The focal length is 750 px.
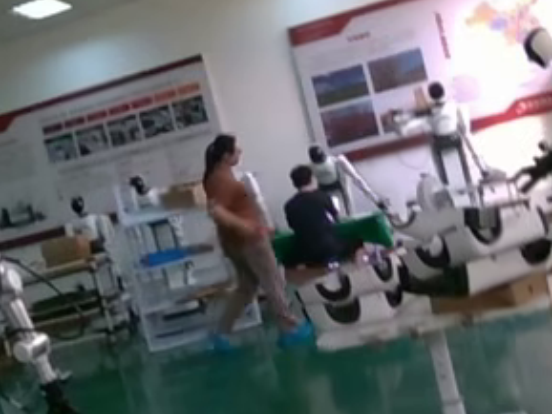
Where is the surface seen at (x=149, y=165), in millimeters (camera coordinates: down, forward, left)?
(-393, 7091, 1188)

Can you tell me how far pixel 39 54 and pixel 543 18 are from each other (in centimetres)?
464.7

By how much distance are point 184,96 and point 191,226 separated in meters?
1.365

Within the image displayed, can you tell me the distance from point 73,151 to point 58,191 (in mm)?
412

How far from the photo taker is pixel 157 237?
6.461 metres

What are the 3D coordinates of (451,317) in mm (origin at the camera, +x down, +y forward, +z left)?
(267, 1791, -422)

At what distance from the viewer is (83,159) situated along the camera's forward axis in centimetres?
717.7

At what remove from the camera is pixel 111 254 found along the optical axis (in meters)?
6.804

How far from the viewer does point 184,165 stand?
23.113 ft

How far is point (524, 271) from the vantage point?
180.5 cm

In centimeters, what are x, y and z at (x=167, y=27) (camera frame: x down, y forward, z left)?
(-168.0, 707.5, 102.1)

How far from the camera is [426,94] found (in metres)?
6.681

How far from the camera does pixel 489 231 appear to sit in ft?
5.881

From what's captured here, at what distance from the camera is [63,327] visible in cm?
683.9

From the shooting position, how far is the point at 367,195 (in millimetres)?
6798
